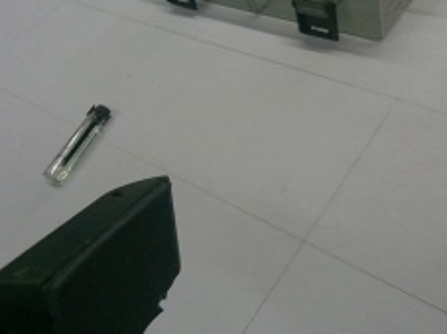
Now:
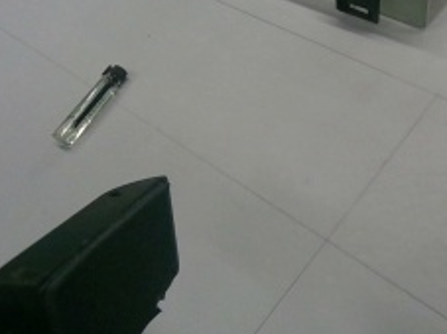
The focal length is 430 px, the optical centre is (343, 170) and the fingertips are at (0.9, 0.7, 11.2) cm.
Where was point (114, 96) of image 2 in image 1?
[99, 133]
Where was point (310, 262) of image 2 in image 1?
[289, 262]
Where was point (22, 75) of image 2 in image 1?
[13, 124]
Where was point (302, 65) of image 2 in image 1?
[272, 86]
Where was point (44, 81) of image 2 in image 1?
[33, 127]
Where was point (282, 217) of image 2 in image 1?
[261, 224]
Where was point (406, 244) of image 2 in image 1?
[379, 236]
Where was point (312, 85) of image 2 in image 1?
[282, 103]
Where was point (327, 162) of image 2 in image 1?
[300, 170]
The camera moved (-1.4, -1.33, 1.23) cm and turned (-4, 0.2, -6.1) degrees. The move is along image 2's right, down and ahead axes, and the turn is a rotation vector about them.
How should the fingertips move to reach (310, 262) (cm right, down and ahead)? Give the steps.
Same point in image 1: (289, 262)
Lens distortion: small
Without the rotation = (289, 262) rotated by (4, -0.2, 6.1) degrees = (280, 225)
Disparity in y = 225 − 262 = -37 px
Pixels from centre = 225 − 170 = 55 px
Depth = (focal length × move down − pixels from centre × move ahead) / disparity = (430 × (-1.33) − 55 × 1.23) / (-37) = (-571.9 − 67.65) / (-37) = -639.55 / (-37) = 17.3 cm
Right of the camera = (x − centre x) × depth / focal length = (310 − 343) × 17.3 / 430 = -1.3 cm
Down from the camera = (y − centre y) × depth / focal length = (262 − 170) × 17.3 / 430 = 3.7 cm
From the fingertips = (right, down, depth) − fingertips = (-1.3, 3.7, 17.3) − (0.9, 0.7, 11.2) = (-2.2, 3.0, 6.1) cm
Between the fingers? no
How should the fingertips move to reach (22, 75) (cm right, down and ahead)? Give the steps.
Same point in image 1: (13, 124)
Lens distortion: small
Without the rotation = (13, 124) rotated by (4, -0.2, 6.1) degrees = (15, 58)
Disparity in y = 58 − 75 = -17 px
Pixels from centre = 58 − 170 = -112 px
Depth = (focal length × move down − pixels from centre × move ahead) / disparity = (430 × (-1.33) − (-112) × 1.23) / (-17) = (-571.9 − (-137.76)) / (-17) = -434.14 / (-17) = 25.5 cm
Right of the camera ≈ -19.3 cm
Down from the camera ≈ -5.7 cm
From the fingertips = (right, down, depth) − fingertips = (-19.3, -5.7, 25.5) − (0.9, 0.7, 11.2) = (-20.2, -6.4, 14.3) cm
Between the fingers? no
